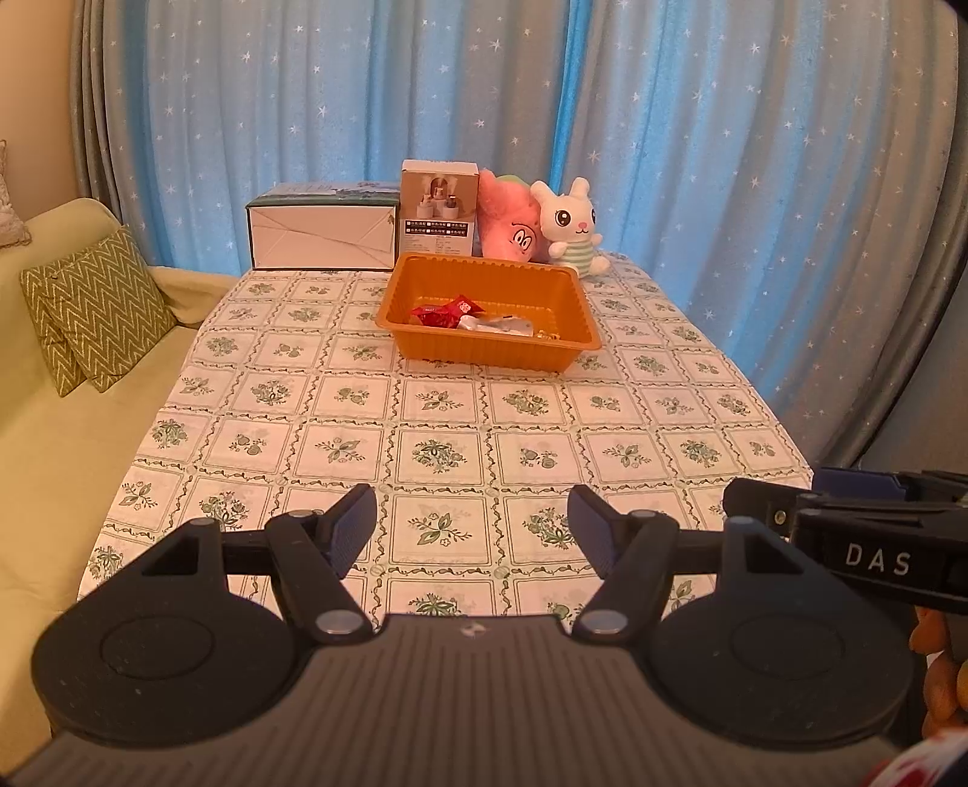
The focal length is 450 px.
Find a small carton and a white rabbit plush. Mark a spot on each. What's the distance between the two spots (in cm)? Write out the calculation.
Small carton: pixel (438, 192), depth ≈ 72.9 cm
White rabbit plush: pixel (569, 233), depth ≈ 76.1 cm
Offset across the image ≈ 23.9 cm
Depth offset = 76.1 - 72.9 = 3.2 cm
Straight-line distance = sqrt(offset across the image^2 + depth offset^2) = sqrt(23.9^2 + 3.2^2) = 24.1 cm
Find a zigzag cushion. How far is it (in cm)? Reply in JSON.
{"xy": [102, 299], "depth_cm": 91.9}
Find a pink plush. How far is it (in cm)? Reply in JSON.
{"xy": [509, 214], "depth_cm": 78.0}
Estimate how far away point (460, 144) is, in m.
0.95
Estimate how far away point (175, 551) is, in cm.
7.2
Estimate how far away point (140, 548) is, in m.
0.31
